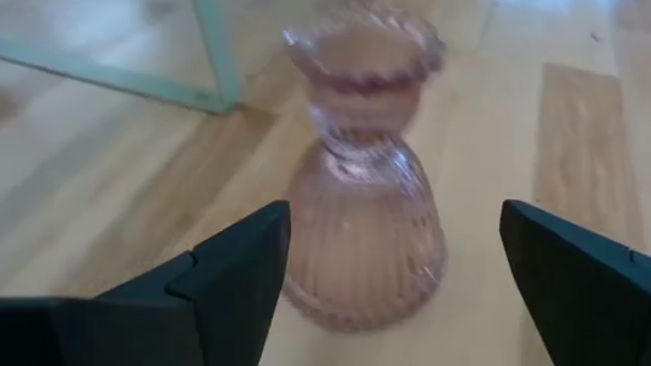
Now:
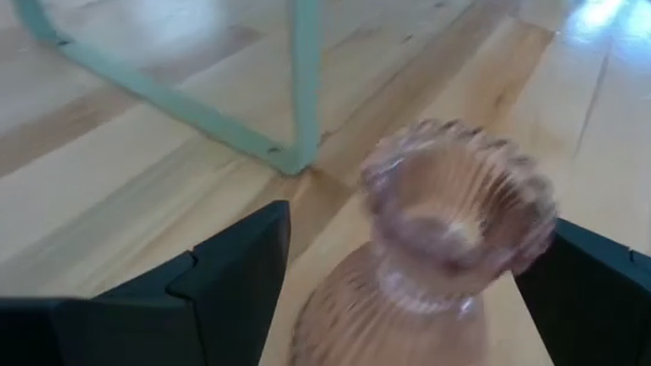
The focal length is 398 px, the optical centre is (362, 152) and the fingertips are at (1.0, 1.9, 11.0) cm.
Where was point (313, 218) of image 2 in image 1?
[244, 145]
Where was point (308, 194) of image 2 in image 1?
[240, 126]
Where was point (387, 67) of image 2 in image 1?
[299, 16]
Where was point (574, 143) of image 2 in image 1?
[473, 49]
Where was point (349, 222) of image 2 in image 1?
[277, 142]
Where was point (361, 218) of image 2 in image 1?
[297, 128]
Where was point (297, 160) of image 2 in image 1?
[223, 100]
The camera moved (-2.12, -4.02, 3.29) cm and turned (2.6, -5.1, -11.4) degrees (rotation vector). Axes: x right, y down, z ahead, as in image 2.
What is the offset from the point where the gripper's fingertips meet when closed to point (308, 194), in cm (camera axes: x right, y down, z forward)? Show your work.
In image 1: (240, 126)
Lens distortion: small
Corrected for the turn = (240, 126) rotated by (-2.6, 5.1, 11.4) degrees = (283, 125)
Shift in y = 125 - 194 = -69 px
Pixels from centre = 125 - 152 = -27 px
Depth = (focal length · move down - pixels from centre · move ahead) / shift = (398 · (-4.02) - (-27) · 3.29) / (-69) = (-1599.96 - (-88.83)) / (-69) = -1511.13 / (-69) = 21.9 cm
Right of the camera = (x - centre x) · depth / focal length = (308 - 362) · 21.9 / 398 = -3.0 cm
Down from the camera = (y - centre y) · depth / focal length = (194 - 152) · 21.9 / 398 = 2.3 cm
From the fingertips = (right, down, depth) - fingertips = (-3.0, 2.3, 21.9) - (1.0, 1.9, 11.0) = (-4.0, 0.4, 10.9) cm
Between the fingers? no
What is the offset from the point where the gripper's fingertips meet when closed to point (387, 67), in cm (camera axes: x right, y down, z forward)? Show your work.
In image 1: (299, 16)
Lens distortion: small
Corrected for the turn = (299, 16) rotated by (-2.6, 5.1, 11.4) degrees = (361, 31)
Shift in y = 31 - 67 = -36 px
Pixels from centre = 31 - 152 = -121 px
Depth = (focal length · move down - pixels from centre · move ahead) / shift = (398 · (-4.02) - (-121) · 3.29) / (-36) = (-1599.96 - (-398.09)) / (-36) = -1201.87 / (-36) = 33.4 cm
Right of the camera = (x - centre x) · depth / focal length = (387 - 362) · 33.4 / 398 = 2.1 cm
Down from the camera = (y - centre y) · depth / focal length = (67 - 152) · 33.4 / 398 = -7.1 cm
From the fingertips = (right, down, depth) - fingertips = (2.1, -7.1, 33.4) - (1.0, 1.9, 11.0) = (1.1, -9.0, 22.4) cm
Between the fingers? no
